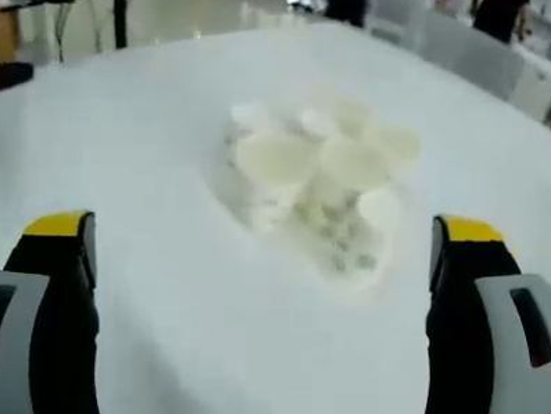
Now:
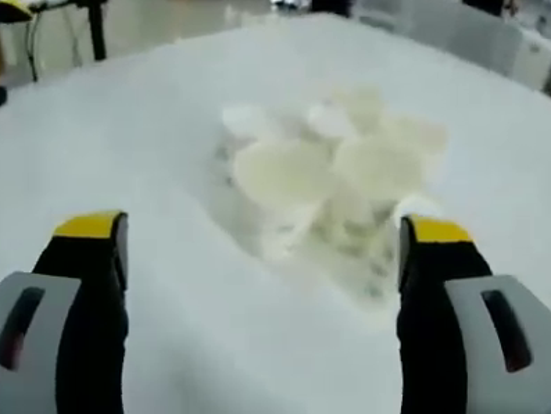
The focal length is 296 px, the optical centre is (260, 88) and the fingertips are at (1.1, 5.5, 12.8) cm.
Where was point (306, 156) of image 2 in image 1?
[296, 148]
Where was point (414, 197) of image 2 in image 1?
[378, 190]
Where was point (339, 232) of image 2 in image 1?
[318, 215]
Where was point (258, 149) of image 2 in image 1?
[255, 140]
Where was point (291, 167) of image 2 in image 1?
[283, 156]
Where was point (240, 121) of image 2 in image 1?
[247, 116]
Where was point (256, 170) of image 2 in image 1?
[254, 157]
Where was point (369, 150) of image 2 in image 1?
[350, 149]
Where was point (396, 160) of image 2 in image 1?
[370, 159]
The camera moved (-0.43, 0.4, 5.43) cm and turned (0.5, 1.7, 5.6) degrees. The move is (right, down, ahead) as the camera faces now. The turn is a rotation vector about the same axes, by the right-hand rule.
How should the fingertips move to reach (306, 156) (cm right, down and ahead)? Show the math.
Match in image 1: (296, 148)
Lens distortion: small
Corrected for the turn = (296, 148) rotated by (-0.5, -1.7, -5.6) degrees = (293, 147)
Disparity in x = 293 - 306 = -13 px
Pixels from centre = 293 - 260 = 33 px
Depth = (focal length * move right - pixels from centre * move ahead) / disparity = (296 * (-0.43) - 33 * 5.43) / (-13) = (-127.28 - 179.19) / (-13) = -306.47 / (-13) = 23.6 cm
Right of the camera = (x - centre x) * depth / focal length = (306 - 260) * 23.6 / 296 = 3.7 cm
Down from the camera = (y - centre y) * depth / focal length = (156 - 88) * 23.6 / 296 = 5.4 cm
From the fingertips = (right, down, depth) - fingertips = (3.7, 5.4, 23.6) - (1.1, 5.5, 12.8) = (2.6, -0.1, 10.8) cm
Between the fingers? no
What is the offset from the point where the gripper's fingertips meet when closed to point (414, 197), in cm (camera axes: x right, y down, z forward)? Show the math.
Match in image 1: (378, 190)
Lens distortion: too large to triangulate
Depth ~ 17.5 cm
Right of the camera ~ 10.6 cm
Down from the camera ~ 7.6 cm
From the fingertips = (right, down, depth) - fingertips = (10.6, 7.6, 17.5) - (1.1, 5.5, 12.8) = (9.5, 2.1, 4.7) cm
Between the fingers? no
